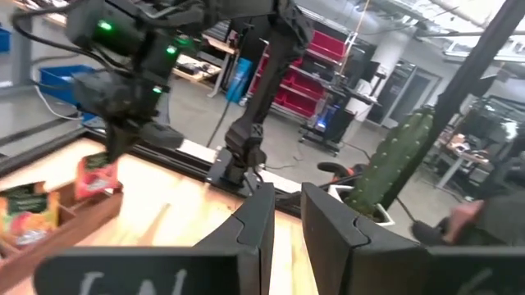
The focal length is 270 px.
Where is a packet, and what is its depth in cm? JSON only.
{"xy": [97, 179], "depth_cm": 39.5}
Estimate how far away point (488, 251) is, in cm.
3.5
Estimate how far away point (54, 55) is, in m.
2.970
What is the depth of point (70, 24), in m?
0.304
